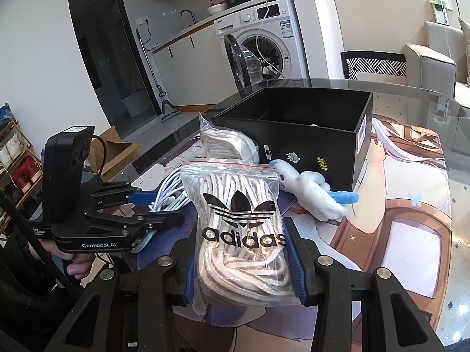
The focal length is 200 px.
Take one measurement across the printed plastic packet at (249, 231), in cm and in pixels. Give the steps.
Physical size ~ 4.5 cm
Edges: (196, 237), (282, 228)
Size in the image = sqrt((282 - 196)**2 + (237 - 228)**2) = 86 px
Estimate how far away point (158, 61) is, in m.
1.951
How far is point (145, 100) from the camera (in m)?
2.699
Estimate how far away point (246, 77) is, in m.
0.987
